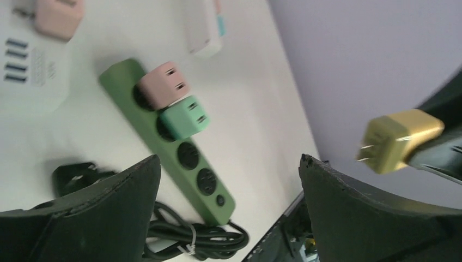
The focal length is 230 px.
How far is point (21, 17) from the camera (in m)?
0.198
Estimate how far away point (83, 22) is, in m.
0.271
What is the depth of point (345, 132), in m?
0.743
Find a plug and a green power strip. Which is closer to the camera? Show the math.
Plug: pixel (398, 131), depth ≈ 16.1 cm
Green power strip: pixel (183, 161), depth ≈ 29.5 cm
Compare the depths: 16.1 < 29.5
Closer: plug
